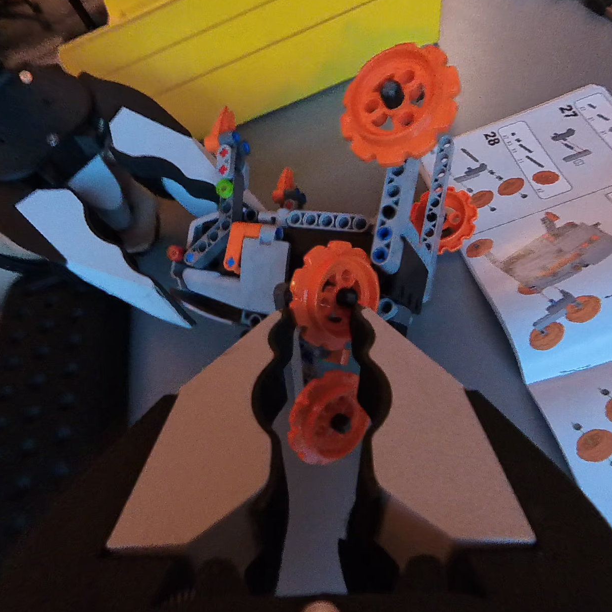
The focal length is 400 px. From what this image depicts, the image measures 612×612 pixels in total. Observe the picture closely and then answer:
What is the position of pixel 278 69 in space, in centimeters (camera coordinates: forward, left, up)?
(34.5, 2.0, 18.4)

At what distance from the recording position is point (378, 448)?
76mm

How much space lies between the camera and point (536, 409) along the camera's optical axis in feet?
0.596

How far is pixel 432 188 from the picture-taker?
0.707 ft

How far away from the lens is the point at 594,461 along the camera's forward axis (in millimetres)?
158

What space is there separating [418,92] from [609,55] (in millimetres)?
254

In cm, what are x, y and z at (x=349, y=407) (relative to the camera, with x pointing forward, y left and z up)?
(15.5, -1.8, -4.1)

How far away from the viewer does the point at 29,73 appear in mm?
236

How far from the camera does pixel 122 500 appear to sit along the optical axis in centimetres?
6.9

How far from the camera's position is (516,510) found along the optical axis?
0.206ft

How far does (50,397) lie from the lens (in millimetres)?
252

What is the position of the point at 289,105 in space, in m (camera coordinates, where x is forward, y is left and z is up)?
(0.374, 0.012, 0.170)

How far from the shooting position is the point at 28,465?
0.229m
